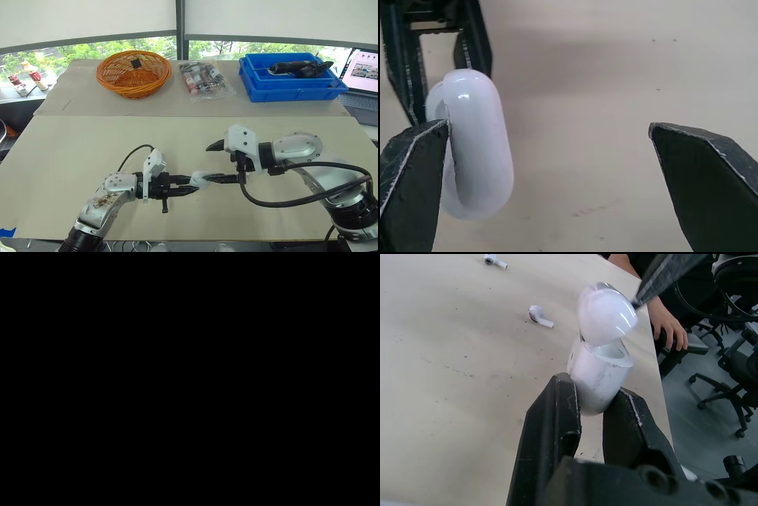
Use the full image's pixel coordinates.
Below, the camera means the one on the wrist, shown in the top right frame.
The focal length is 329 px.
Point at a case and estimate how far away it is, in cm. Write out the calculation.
Location: (478, 144)
Opposite edges: (457, 70), (483, 217)
Span in pixels = sqrt((483 - 457)**2 + (217 - 70)**2) = 149 px
Real span ~ 5.1 cm
Distance = focal length * real span / span in pixels = 329 * 5.1 / 149 = 11.3 cm
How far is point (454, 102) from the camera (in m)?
0.11
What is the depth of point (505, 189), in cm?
11.0
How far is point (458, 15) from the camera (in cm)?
15.6
